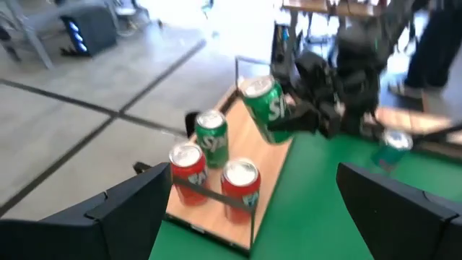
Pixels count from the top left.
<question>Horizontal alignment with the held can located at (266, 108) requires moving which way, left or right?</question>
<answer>right</answer>
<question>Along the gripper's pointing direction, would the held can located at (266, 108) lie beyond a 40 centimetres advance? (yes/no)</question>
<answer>no</answer>
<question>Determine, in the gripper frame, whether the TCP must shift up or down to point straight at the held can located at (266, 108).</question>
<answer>down</answer>
